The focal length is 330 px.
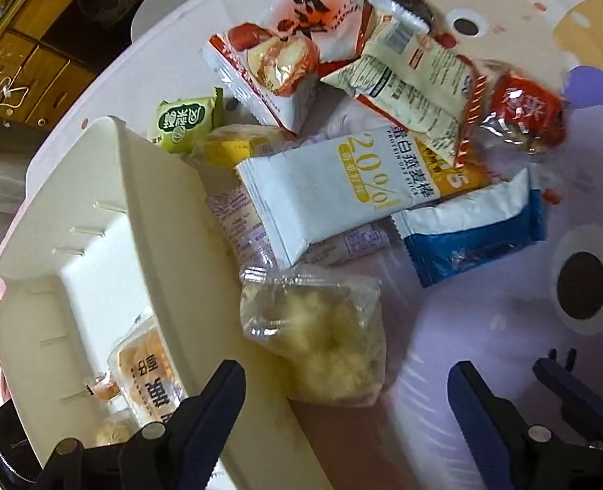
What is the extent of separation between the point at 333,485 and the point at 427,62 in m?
0.264

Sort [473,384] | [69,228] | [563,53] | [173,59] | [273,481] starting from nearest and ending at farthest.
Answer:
[473,384]
[273,481]
[563,53]
[69,228]
[173,59]

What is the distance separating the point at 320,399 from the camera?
0.518 feet

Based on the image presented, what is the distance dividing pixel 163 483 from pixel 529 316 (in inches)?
7.43

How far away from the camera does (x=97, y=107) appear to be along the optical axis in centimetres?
28.0

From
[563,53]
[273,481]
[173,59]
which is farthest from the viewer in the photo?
[173,59]

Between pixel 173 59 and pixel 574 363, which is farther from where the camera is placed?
pixel 173 59

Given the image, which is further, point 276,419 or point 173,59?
point 173,59

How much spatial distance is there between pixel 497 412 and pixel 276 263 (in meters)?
0.109

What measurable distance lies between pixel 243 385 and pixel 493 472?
3.47 inches

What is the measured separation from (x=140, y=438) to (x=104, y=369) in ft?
0.792

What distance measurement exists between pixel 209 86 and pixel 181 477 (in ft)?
0.814

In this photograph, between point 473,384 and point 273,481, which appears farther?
point 273,481

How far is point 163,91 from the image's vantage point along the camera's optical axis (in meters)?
0.246

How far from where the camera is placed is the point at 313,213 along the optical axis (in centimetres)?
14.1

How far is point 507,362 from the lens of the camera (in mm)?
153

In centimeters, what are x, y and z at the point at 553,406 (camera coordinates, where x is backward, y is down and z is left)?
(-14.0, 9.6, -15.3)

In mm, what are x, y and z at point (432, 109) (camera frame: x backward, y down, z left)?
(-136, -65, -59)

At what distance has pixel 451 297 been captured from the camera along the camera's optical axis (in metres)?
0.167

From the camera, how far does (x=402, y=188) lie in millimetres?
147

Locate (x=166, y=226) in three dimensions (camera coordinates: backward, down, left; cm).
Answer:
(-15.3, -1.0, 6.6)

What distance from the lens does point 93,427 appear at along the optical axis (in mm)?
249

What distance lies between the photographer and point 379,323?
0.483ft
